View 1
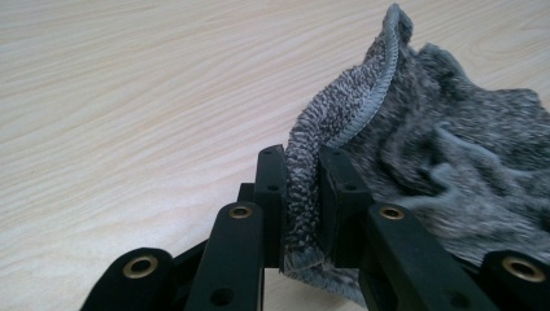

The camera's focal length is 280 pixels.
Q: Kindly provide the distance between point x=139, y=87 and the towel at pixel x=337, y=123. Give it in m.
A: 0.176 meters.
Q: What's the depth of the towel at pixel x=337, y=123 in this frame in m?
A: 0.129 meters.
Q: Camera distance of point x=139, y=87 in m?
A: 0.228 meters.
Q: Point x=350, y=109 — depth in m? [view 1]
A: 0.130 meters.
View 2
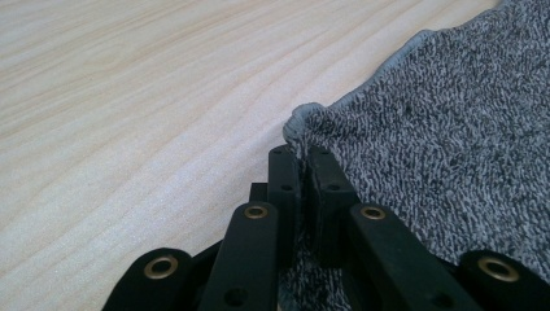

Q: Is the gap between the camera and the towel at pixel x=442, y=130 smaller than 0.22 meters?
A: Yes.
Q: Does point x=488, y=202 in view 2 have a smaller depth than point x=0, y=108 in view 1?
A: Yes.
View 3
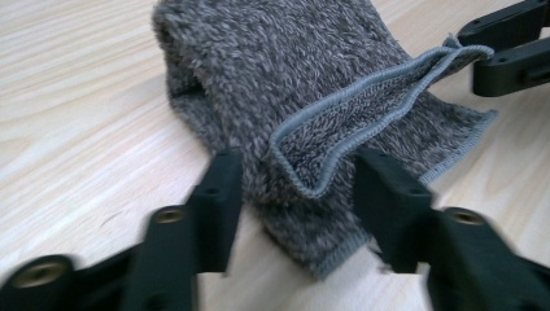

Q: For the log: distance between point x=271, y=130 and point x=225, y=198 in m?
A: 0.063 meters.
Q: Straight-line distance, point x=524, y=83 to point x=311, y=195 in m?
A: 0.128 meters.
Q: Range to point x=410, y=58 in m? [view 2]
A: 0.131 meters.
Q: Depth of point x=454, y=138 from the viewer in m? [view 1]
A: 0.185 meters.
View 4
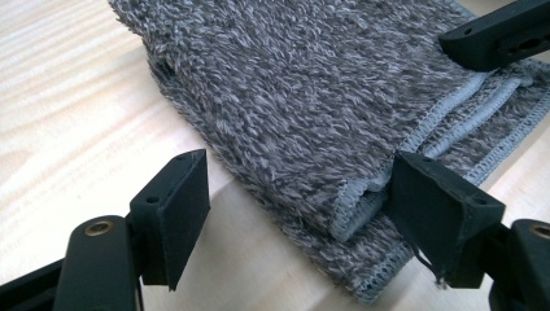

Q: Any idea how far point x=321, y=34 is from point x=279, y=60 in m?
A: 0.026 meters.
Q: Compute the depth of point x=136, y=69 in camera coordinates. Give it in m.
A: 0.140 meters.
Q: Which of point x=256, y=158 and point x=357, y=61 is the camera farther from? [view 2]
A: Point x=357, y=61.
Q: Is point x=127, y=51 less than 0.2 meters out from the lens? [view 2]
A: Yes.
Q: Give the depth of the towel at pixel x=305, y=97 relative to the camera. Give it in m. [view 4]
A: 0.102 meters.
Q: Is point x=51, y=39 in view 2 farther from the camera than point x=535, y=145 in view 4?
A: Yes.
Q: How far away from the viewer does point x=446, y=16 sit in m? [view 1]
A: 0.306 meters.
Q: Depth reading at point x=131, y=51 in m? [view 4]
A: 0.146 meters.
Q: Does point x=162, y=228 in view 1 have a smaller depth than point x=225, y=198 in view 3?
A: No.
